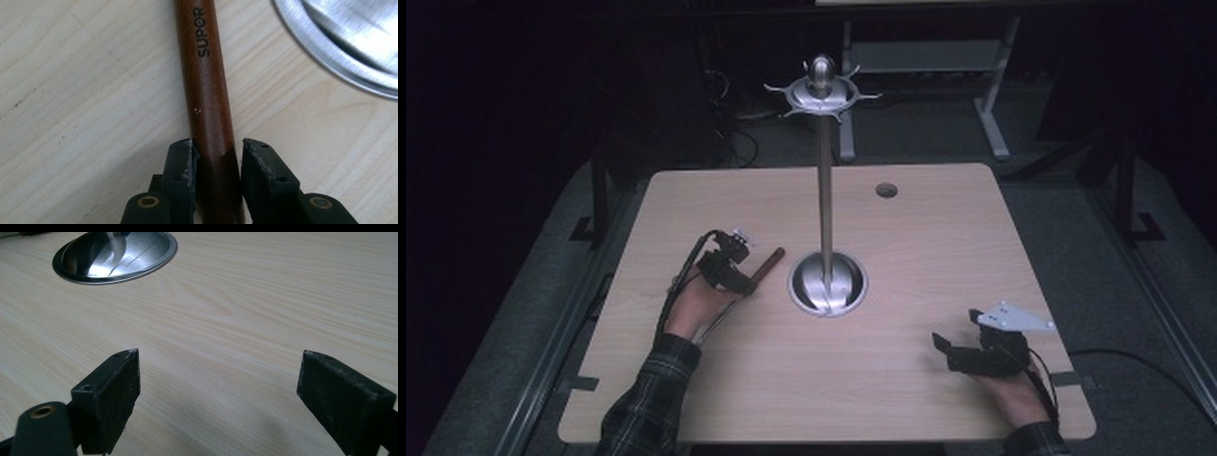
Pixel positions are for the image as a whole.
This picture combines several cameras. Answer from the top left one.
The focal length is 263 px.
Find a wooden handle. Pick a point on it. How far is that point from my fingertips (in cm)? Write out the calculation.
Where the fingertips would meet: pixel (218, 162), depth ≈ 11.4 cm
Wooden handle: pixel (209, 103), depth ≈ 9.3 cm
Ahead = object depth − fingertip depth = 9.3 − 11.4 = -2.1 cm
Right of the fingertips ≈ -0.5 cm
Down from the fingertips ≈ -2.2 cm
Distance = √(ahead² + right² + down²) = √((-2.1)² + (-0.5)² + (-2.2)²) = 3.1 cm
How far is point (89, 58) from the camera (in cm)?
12.1
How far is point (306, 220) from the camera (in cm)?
6.4
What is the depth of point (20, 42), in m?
0.120
